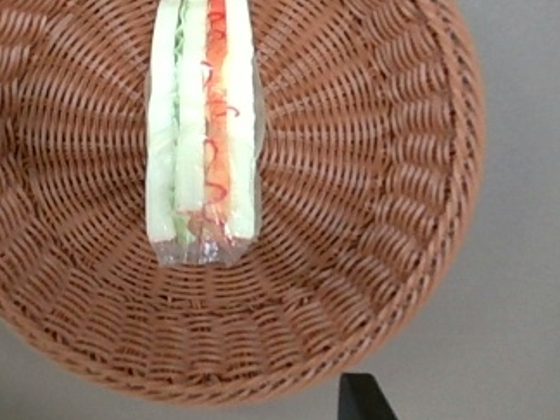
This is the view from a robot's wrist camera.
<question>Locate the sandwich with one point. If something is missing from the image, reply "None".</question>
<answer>x=204, y=128</answer>
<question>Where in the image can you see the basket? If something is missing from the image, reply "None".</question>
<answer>x=365, y=263</answer>
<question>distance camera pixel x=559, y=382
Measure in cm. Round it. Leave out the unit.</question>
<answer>46</answer>
